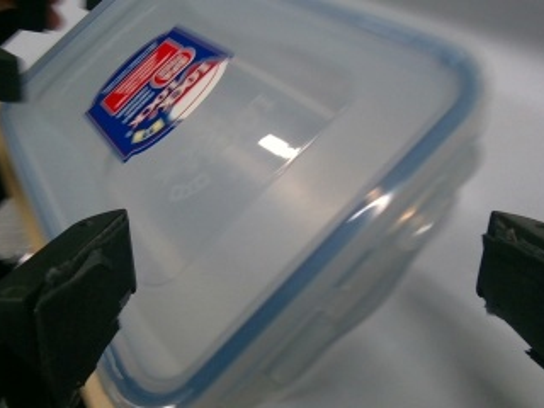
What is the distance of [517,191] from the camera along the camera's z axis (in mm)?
139

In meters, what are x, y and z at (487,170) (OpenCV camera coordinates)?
(0.086, -0.013, 0.146)

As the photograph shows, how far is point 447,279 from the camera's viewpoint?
135 mm

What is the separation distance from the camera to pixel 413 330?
0.13m

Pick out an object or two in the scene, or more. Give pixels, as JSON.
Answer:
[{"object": "container", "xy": [254, 196]}]

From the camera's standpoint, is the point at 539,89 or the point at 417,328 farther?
the point at 539,89

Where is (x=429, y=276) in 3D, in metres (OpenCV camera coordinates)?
(0.059, 0.027, 0.138)

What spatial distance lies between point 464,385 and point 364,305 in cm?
4.1

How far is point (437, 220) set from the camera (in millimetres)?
145

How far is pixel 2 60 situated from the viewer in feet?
0.49

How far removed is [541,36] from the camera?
6.43 inches

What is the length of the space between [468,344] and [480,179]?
2.50 inches

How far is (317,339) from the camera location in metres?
0.14

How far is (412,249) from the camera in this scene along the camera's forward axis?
0.472 ft

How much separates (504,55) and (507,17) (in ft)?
0.08

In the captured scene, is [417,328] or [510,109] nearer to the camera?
[417,328]

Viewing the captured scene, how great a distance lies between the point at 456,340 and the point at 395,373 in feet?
0.08
